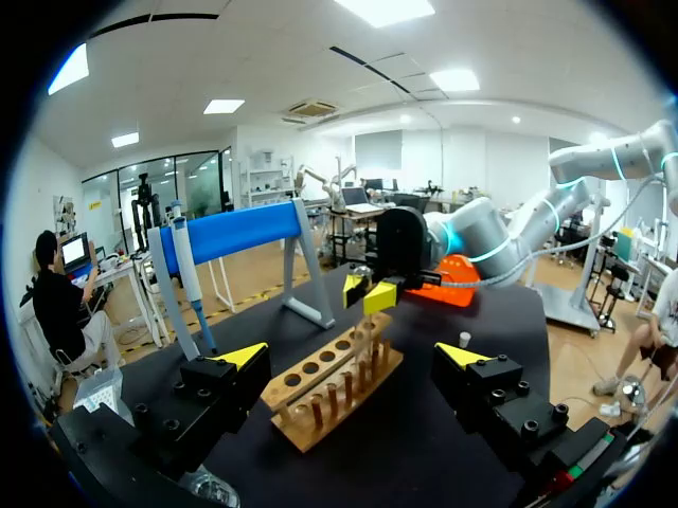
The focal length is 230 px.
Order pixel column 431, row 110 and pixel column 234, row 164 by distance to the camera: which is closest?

pixel column 431, row 110

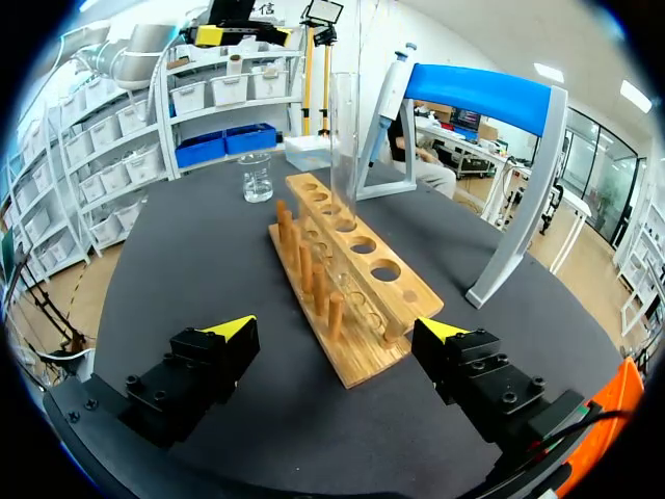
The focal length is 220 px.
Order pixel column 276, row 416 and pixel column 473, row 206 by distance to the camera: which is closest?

pixel column 276, row 416

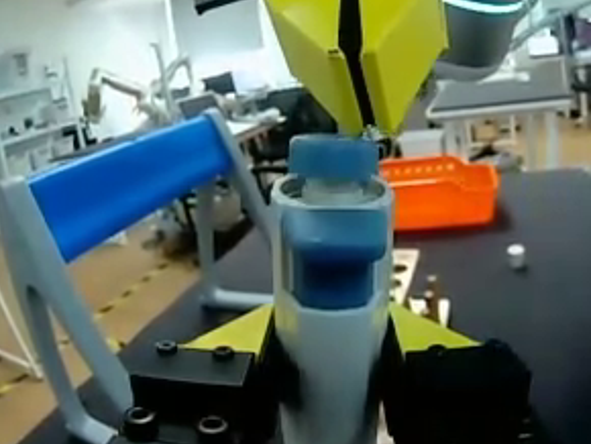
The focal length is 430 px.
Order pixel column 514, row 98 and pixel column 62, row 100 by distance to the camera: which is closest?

pixel column 514, row 98

